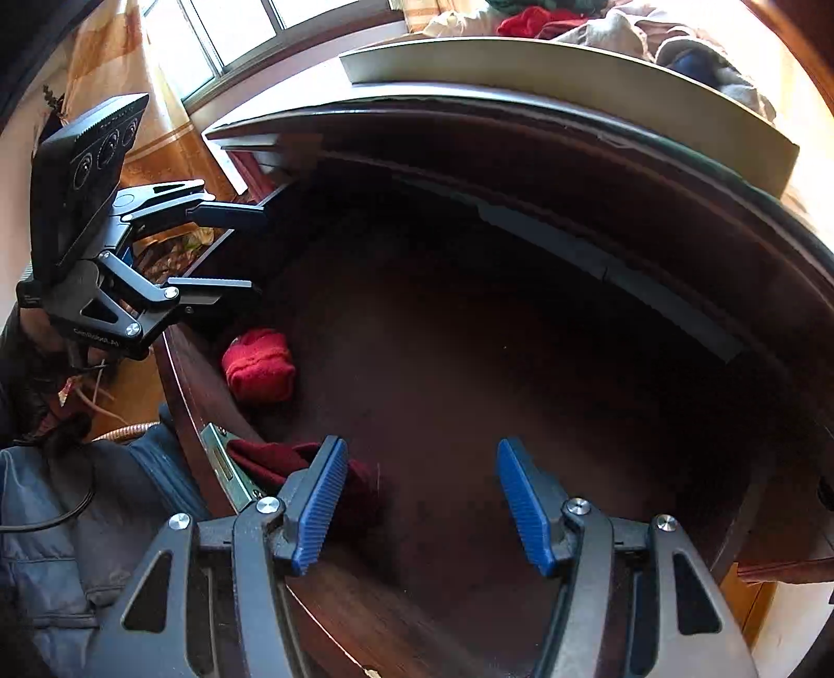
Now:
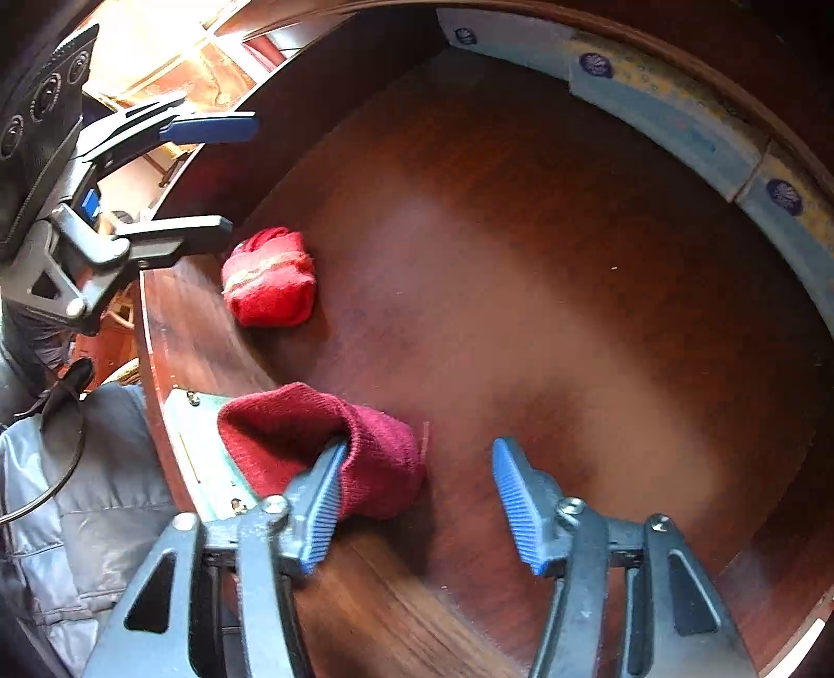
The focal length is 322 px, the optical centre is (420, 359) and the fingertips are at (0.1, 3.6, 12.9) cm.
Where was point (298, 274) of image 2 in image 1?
[285, 363]
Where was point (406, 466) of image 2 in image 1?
[369, 490]
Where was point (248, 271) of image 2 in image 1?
[247, 359]
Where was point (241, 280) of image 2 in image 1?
[241, 364]
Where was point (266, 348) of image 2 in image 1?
[251, 422]
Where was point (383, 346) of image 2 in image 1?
[347, 415]
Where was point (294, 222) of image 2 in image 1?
[277, 327]
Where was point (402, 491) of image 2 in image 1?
[367, 510]
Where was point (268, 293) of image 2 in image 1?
[263, 375]
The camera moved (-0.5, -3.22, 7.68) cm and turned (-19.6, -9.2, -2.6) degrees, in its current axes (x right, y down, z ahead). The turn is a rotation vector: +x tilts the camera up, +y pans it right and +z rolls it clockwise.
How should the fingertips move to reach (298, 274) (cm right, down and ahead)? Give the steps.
Same point in image 1: (285, 363)
Lens distortion: too large to triangulate
Estimated depth ≈ 15.8 cm
Right of the camera ≈ -6.5 cm
Down from the camera ≈ -4.6 cm
From the fingertips = (right, down, depth) - fingertips = (-6.5, -4.6, 15.8) - (0.1, 3.6, 12.9) = (-6.6, -8.2, 2.9) cm
Would the fingertips close on that exact spot? no
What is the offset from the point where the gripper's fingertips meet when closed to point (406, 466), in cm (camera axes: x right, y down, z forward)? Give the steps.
Same point in image 1: (369, 490)
Lens distortion: too large to triangulate
Estimated depth ≈ 12.9 cm
Right of the camera = (x - centre x) · depth / focal length = (406 - 420) · 12.9 / 322 = -0.6 cm
Down from the camera = (y - centre y) · depth / focal length = (466 - 359) · 12.9 / 322 = 4.3 cm
From the fingertips = (right, down, depth) - fingertips = (-0.6, 4.3, 12.9) - (0.1, 3.6, 12.9) = (-0.7, 0.7, 0.0) cm
Would the fingertips close on that exact spot? yes
